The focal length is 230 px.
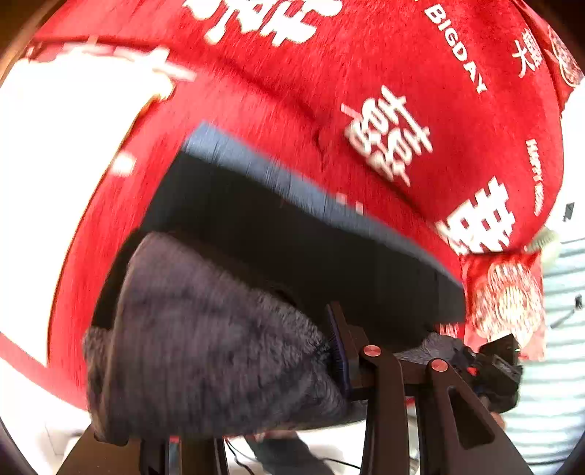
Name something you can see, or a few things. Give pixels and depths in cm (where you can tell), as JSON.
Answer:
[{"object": "red bedspread", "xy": [366, 73], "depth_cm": 24.0}, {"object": "red patterned pillow", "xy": [504, 292]}]

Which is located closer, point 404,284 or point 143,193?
point 143,193

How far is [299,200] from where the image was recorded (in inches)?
11.64

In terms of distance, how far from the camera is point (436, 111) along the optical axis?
0.265 metres

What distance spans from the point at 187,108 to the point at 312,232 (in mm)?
247

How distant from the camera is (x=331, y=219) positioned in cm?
32.5

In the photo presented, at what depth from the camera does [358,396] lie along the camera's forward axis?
6.2 centimetres

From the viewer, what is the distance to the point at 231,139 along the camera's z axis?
0.252 meters

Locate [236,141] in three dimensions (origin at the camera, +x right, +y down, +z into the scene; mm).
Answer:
(-72, -134, 257)

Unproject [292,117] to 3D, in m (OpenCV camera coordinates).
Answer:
(-0.001, -0.199, 0.305)

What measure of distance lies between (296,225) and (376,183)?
0.749ft

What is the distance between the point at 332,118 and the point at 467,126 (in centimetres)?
25.1

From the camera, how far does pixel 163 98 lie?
0.714 ft

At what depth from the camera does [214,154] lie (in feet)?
0.785

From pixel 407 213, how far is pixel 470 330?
1.610 ft

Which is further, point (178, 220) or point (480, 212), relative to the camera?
point (480, 212)

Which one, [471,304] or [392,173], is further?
[471,304]

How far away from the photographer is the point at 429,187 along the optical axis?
0.388 metres
